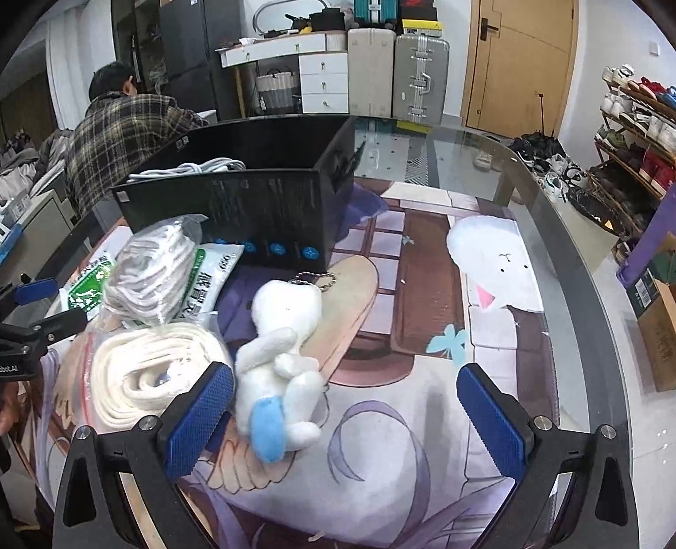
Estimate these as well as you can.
**Question:** If I'm looking through this camera, how far away is the surface at column 335, row 452? Reply in plain English.
**Answer:** I'd say 105 mm.

**Question:** If I'm looking through this camera, how far away is the surface at column 514, row 343? Reply in plain English.
**Answer:** I'd say 138 mm.

**Question:** If I'm looking through this camera, how far away is the surface at column 456, row 250? Reply in plain English.
**Answer:** I'd say 194 mm.

